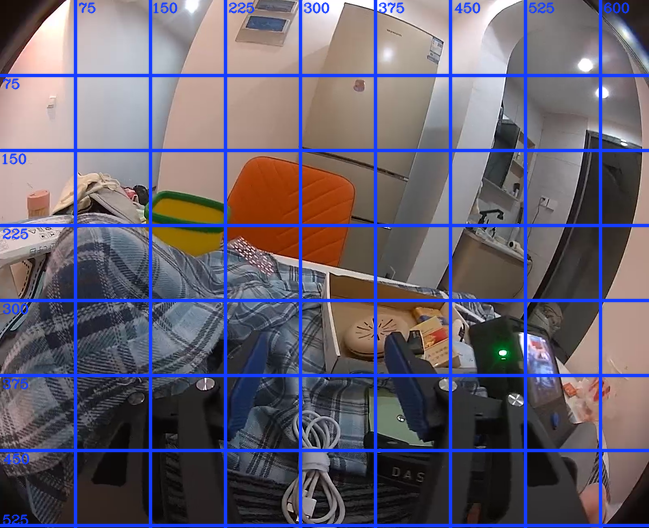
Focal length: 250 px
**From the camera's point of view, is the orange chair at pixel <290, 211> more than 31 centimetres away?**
Yes.

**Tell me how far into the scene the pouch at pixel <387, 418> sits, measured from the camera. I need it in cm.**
Roughly 21.8 centimetres from the viewpoint.

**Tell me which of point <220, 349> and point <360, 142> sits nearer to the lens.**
It looks like point <220, 349> is nearer.

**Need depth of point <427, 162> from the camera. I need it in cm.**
Point <427, 162> sits about 135.4 centimetres away.

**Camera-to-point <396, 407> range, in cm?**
23.4 centimetres, roughly.

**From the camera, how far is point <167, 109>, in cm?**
Roughly 229.8 centimetres.

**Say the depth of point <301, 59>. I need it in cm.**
Its depth is about 112.9 centimetres.

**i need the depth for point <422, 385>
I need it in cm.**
Looks like 7.4 centimetres.

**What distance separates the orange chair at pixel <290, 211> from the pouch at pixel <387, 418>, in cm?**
Straight line: 57.0 centimetres.

